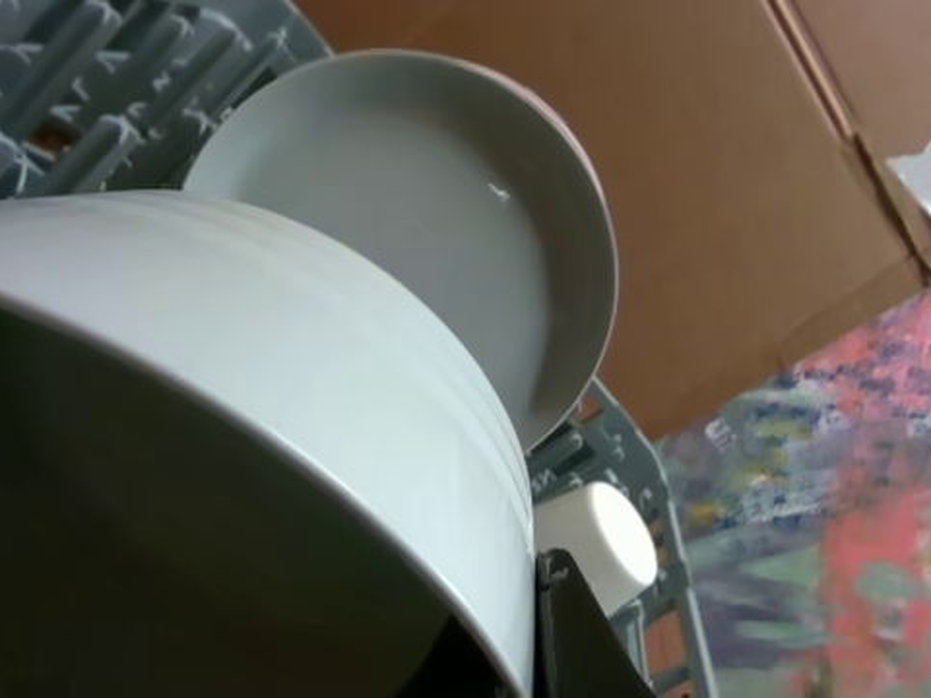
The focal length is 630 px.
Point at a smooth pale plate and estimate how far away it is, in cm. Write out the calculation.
Pixel: (394, 146)
Edge pixels: (277, 80), (610, 331)
Span in pixels = √((610 - 277)² + (331 - 80)²) = 417 px
Actual span ≈ 16.8 cm
Depth = focal length × actual span / span in pixels = 630 × 16.8 / 417 = 25.4 cm
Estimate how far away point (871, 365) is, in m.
0.840
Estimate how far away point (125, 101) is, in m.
0.343
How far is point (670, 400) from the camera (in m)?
0.850
